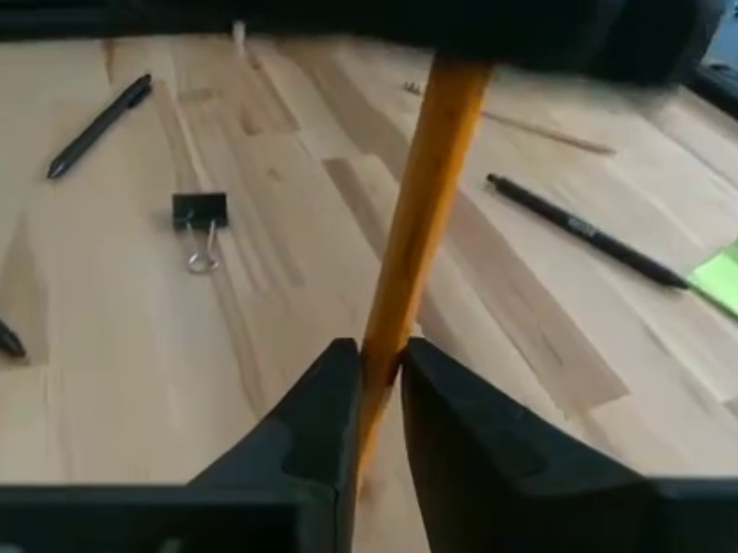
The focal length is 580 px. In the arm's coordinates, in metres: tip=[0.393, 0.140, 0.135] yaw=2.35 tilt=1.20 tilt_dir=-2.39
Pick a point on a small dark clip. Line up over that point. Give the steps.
Small dark clip: pixel (198, 207)
Where the gripper would land: (388, 357)
Offset right in the image ≈ -0.082 m
Offset up in the image ≈ 0.205 m
Image right, in the arm's axes = (cos(yaw), sin(yaw)) = (cos(2.35), sin(2.35)) = (-0.703, 0.711)
Image up, in the arm's axes = (-sin(yaw), cos(yaw)) = (-0.711, -0.703)
Move = offset right × image right + offset up × image up = -0.082 × (-0.703, 0.711) + 0.205 × (-0.711, -0.703) = (-0.088, -0.202) m
Goal = tip + move = (0.393, 0.140) + (-0.088, -0.202) = (0.305, -0.062) m
Length of the move = √((-0.088)² + (-0.202)²) = 0.220 m
Lined up before moving (within 0.02 m)? 0.220 ≥ 0.02, so no
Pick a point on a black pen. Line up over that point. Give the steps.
Black pen: pixel (513, 191)
Where the gripper would land: (388, 357)
Offset right in the image ≈ 0.123 m
Offset up in the image ≈ 0.258 m
Image right, in the arm's axes = (cos(yaw), sin(yaw)) = (cos(2.35), sin(2.35)) = (-0.703, 0.711)
Image up, in the arm's axes = (-sin(yaw), cos(yaw)) = (-0.711, -0.703)
Move = offset right × image right + offset up × image up = 0.123 × (-0.703, 0.711) + 0.258 × (-0.711, -0.703) = (-0.270, -0.094) m
Goal = tip + move = (0.393, 0.140) + (-0.270, -0.094) = (0.123, 0.046) m
Length of the move = √((-0.270)² + (-0.094)²) = 0.286 m
Lined up before moving (within 0.02 m)? 0.286 ≥ 0.02, so no
